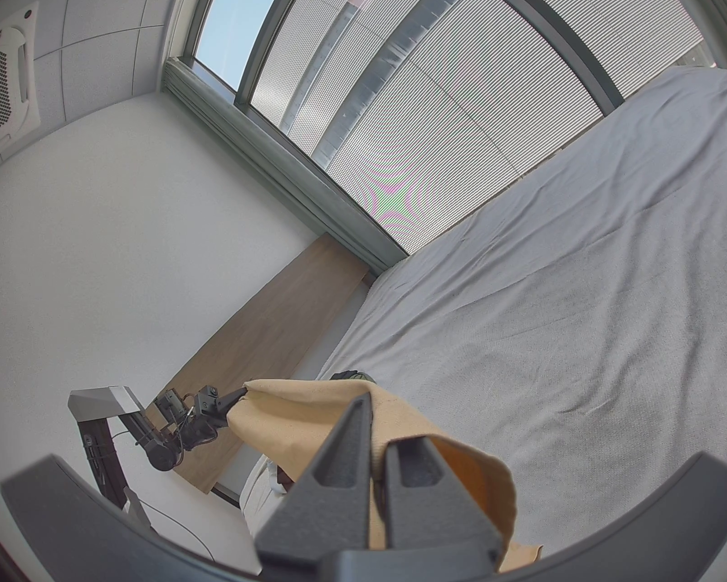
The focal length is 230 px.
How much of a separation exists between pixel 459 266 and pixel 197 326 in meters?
1.153

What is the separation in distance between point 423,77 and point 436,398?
4.292ft

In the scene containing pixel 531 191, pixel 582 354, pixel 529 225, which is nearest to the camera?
pixel 582 354

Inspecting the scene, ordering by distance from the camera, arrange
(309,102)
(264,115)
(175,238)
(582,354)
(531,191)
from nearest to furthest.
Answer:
(582,354) → (531,191) → (175,238) → (309,102) → (264,115)

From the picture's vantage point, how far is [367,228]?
1.405 meters

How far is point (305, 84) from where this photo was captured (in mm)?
1085

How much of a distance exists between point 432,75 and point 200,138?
1.662 metres

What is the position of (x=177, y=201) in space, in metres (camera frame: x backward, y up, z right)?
(-1.117, 0.504, -1.115)

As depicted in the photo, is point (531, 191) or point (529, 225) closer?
point (529, 225)

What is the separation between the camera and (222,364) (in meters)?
0.924

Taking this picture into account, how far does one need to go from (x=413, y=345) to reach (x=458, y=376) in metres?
0.217

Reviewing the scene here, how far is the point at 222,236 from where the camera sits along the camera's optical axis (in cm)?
121.5

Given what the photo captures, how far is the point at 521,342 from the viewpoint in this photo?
0.349 m

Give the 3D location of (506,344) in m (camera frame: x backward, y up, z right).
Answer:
(-0.376, -0.101, 0.255)

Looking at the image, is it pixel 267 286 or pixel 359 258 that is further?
pixel 359 258

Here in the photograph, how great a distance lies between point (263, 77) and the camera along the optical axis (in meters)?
1.140

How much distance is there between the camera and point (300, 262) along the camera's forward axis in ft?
4.457

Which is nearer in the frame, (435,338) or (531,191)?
(435,338)

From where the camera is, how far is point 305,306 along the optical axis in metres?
1.259

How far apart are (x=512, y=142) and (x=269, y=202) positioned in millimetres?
1507

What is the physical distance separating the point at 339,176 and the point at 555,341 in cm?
145.8

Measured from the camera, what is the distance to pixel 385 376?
0.636 m

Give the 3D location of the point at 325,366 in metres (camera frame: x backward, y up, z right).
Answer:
(-1.063, -0.350, -0.175)
